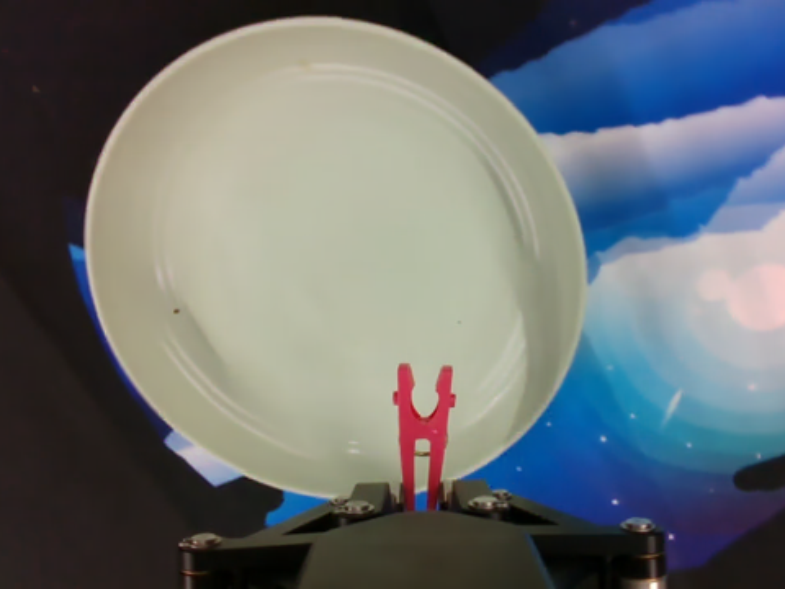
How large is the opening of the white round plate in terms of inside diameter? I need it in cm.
roughly 19 cm
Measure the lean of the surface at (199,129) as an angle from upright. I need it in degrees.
roughly 56 degrees
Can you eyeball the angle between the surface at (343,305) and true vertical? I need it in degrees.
roughly 89 degrees
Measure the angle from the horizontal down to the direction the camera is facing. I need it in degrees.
roughly 66 degrees
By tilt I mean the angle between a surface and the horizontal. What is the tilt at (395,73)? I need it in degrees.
roughly 44 degrees
